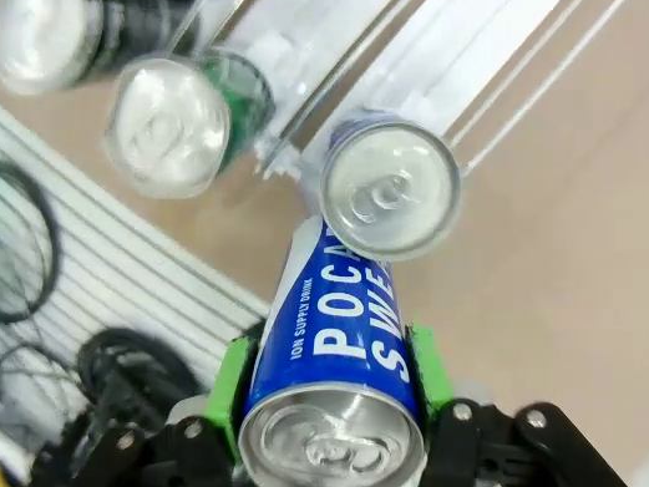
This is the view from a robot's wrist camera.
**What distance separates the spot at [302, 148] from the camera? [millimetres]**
about 295 millimetres

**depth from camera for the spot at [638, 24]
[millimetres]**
about 240 millimetres

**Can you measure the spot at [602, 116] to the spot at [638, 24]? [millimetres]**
about 78 millimetres

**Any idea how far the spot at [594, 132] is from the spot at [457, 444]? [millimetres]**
about 276 millimetres

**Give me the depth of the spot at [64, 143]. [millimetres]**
about 304 millimetres

